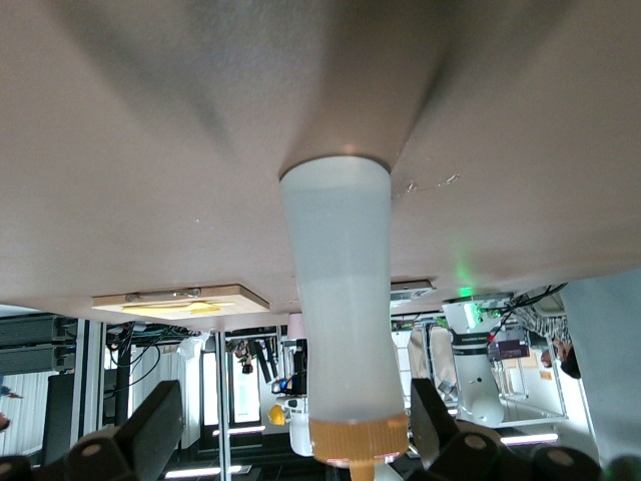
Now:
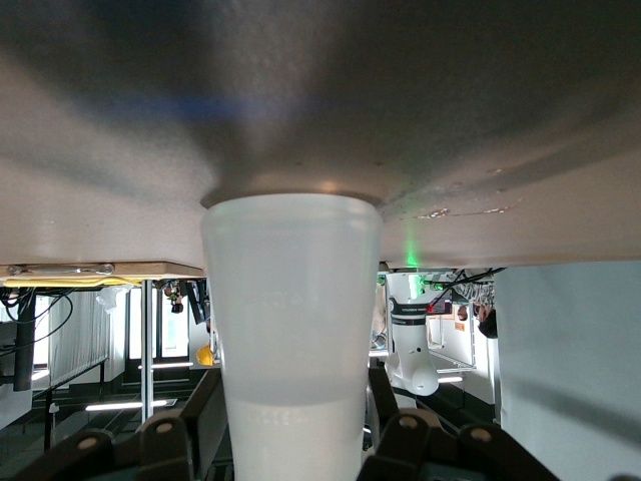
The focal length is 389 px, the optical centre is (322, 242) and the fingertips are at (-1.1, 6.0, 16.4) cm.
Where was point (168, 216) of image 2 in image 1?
[248, 212]
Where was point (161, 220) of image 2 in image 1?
[241, 219]
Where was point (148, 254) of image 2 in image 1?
[227, 273]
